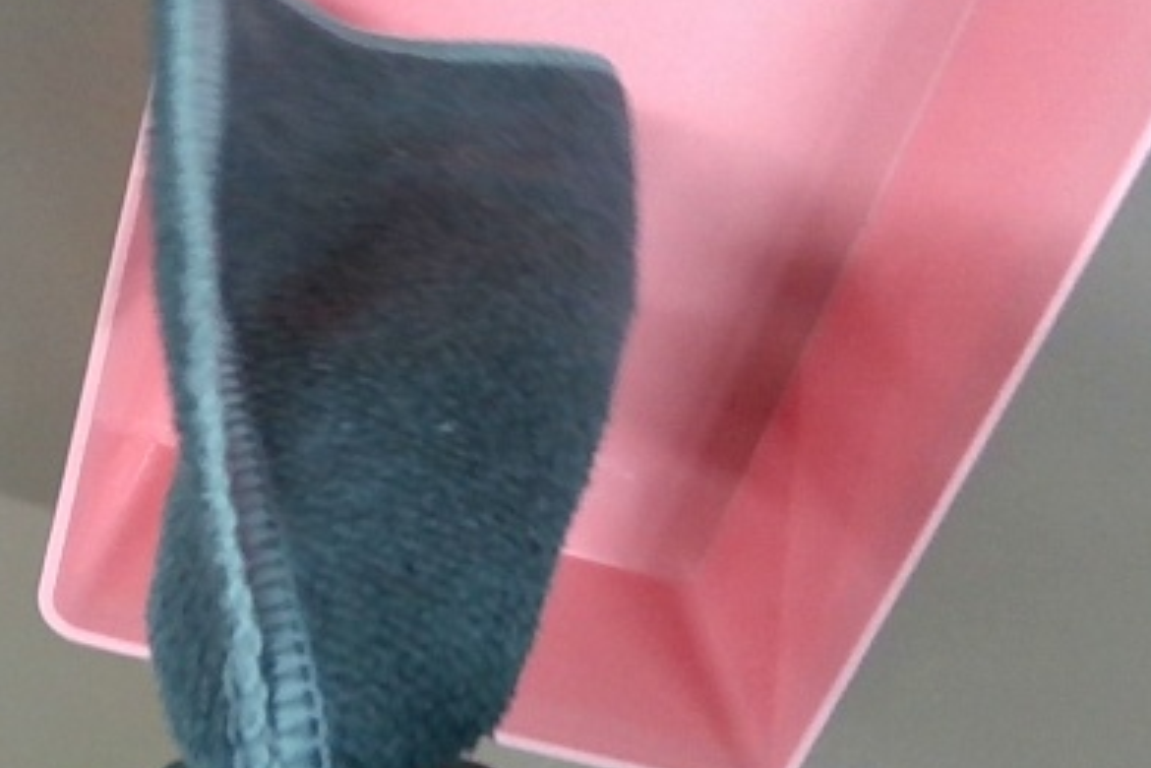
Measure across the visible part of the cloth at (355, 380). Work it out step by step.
Real span: about 6.2 cm
Endpoints: (170, 380), (616, 382)
Span in pixels = sqrt((616 - 170)^2 + (382 - 380)^2) = 446 px
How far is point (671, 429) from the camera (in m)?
0.426
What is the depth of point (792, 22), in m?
0.369
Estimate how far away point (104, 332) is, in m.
0.297
